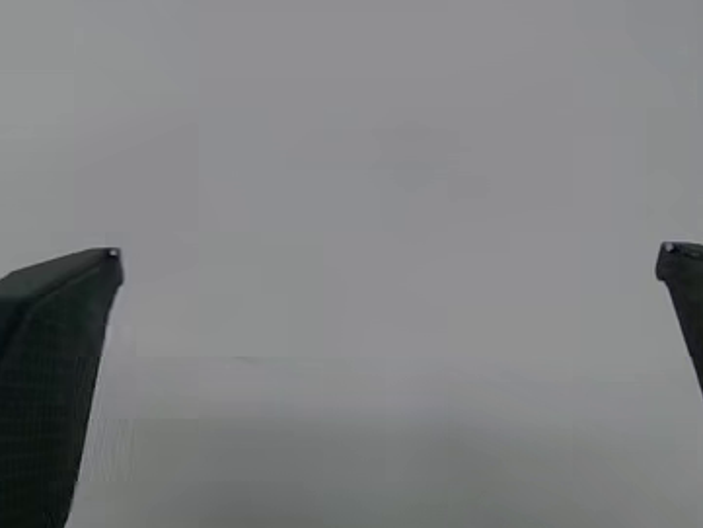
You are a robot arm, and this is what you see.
Q: If you stretched a string from point 4,347 straight to point 18,417, how long would it be, in millimeters? Return JSON.
A: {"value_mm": 7}
Q: If you stretched a string from point 78,324 straight to point 16,291, how long would it be, in millimeters? Return JSON.
A: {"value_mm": 11}
Q: What's the camera's distance to point 78,324, in millimeters? Return JSON.
A: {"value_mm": 87}
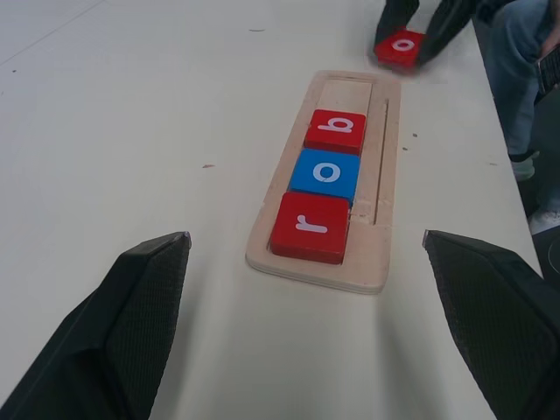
Q: If you stretched a string from point 426,238 straight to point 514,199, how long would it be, in millimeters? Return JSON.
A: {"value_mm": 113}
Q: If you stretched a string from point 488,155 straight to point 117,284, how long would it be, in millimeters? Return JSON.
A: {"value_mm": 213}
Q: What's the camera's distance to point 117,284, in millimeters? Return JSON.
A: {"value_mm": 68}
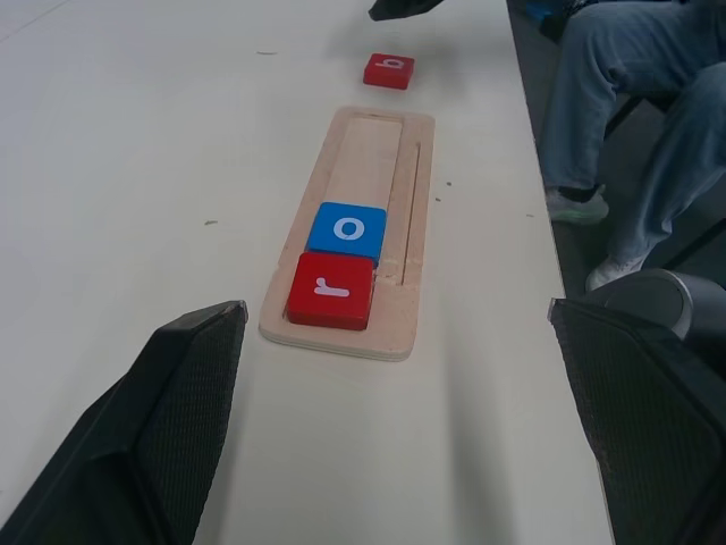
Q: If you stretched a string from point 260,320 straight to point 482,169, how long would it be, in millimeters? Return JSON.
A: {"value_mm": 154}
Q: If you stretched a string from point 339,214 straight to point 285,350, how long would it be, in millimeters? Return JSON.
A: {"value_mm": 69}
Q: What's the camera's distance to point 582,355, in millimeters? Return JSON.
A: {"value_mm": 90}
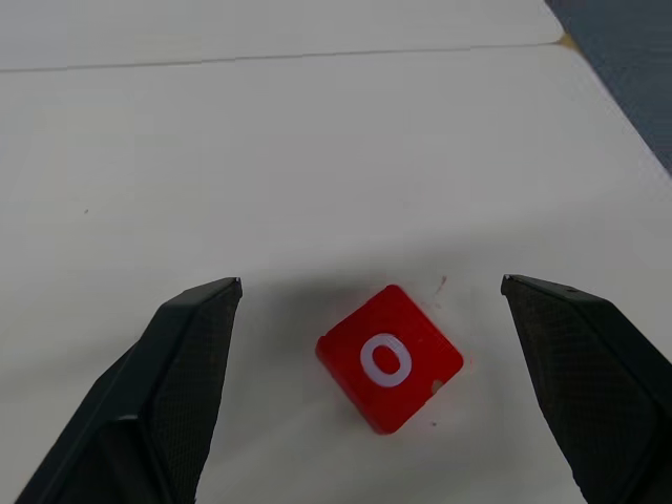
Q: If you stretched a string from point 539,313 straight to point 376,375, how long would it be, in millimeters? Return JSON.
A: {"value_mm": 55}
Q: If you stretched a string from point 188,300 straight to point 437,252, how long would it be, in millimeters? Return JSON.
A: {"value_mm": 107}
Q: What's the camera's distance to point 180,299, in millimeters? Return JSON.
A: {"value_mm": 81}
